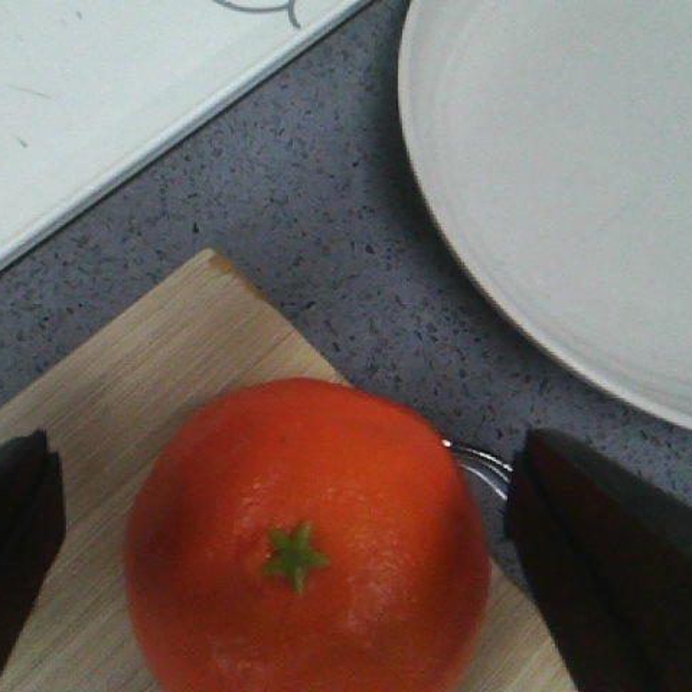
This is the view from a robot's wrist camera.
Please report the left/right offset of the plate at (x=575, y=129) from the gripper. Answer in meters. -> Roughly 0.094 m to the right for the plate at (x=575, y=129).
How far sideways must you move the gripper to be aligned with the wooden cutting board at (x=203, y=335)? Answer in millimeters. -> 20 mm to the left to line up with the wooden cutting board at (x=203, y=335).
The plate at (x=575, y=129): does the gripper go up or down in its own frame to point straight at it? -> In the gripper frame, pointing straight at the plate at (x=575, y=129) requires the gripper to move up.
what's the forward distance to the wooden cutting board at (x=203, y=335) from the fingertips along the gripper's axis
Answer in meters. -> 0.072 m or so.
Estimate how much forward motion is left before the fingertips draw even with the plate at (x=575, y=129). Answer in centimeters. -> Roughly 13.5 cm.
